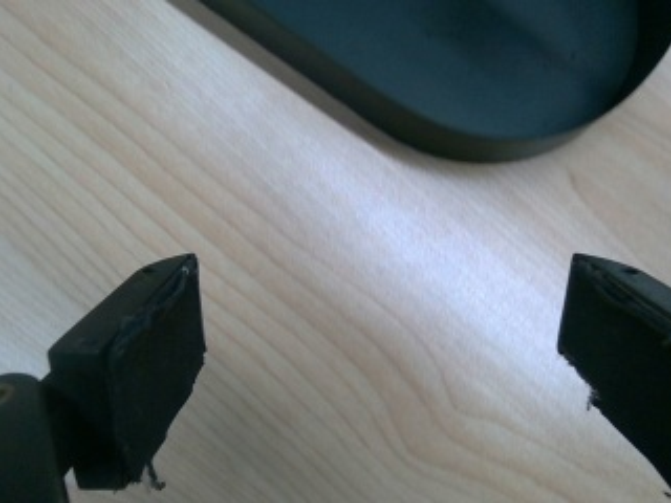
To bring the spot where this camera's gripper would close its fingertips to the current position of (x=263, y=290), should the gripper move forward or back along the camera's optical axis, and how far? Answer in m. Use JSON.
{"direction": "forward", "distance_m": 0.078}

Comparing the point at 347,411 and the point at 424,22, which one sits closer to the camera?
the point at 347,411

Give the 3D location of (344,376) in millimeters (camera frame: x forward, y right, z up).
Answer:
(185, 4, -51)

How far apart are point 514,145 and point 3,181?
0.216 metres

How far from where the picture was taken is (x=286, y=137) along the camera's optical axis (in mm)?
201

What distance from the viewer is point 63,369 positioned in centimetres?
6.3

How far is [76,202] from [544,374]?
8.26 inches

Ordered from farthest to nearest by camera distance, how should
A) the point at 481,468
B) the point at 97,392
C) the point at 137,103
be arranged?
the point at 137,103 → the point at 481,468 → the point at 97,392

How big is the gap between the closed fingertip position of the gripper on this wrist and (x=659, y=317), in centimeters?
5.8

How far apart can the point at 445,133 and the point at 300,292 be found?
3.42 inches

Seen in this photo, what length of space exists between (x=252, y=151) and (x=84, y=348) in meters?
0.148

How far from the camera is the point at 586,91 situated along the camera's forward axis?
20.3 centimetres

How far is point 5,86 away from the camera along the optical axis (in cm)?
20.4

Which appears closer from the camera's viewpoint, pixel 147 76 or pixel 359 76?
pixel 359 76

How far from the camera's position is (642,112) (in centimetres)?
20.4

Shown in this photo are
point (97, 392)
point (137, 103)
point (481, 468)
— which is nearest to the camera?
point (97, 392)

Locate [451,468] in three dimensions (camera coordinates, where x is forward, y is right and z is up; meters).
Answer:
(0.180, 0.046, -0.086)

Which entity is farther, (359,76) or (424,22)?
(424,22)

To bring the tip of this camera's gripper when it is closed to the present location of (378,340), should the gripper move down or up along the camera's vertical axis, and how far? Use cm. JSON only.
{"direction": "down", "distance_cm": 3.0}

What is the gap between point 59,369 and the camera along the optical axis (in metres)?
0.063

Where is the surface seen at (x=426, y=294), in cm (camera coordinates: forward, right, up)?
(19.1, 3.8, -1.8)

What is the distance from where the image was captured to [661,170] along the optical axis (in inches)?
7.85

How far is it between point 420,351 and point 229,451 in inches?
3.39

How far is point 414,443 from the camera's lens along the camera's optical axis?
182mm

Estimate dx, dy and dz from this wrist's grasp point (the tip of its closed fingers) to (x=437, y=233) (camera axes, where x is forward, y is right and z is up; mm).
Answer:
(82, 33, 14)

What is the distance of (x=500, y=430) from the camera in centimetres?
18.2

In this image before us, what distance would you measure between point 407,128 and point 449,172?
28 millimetres
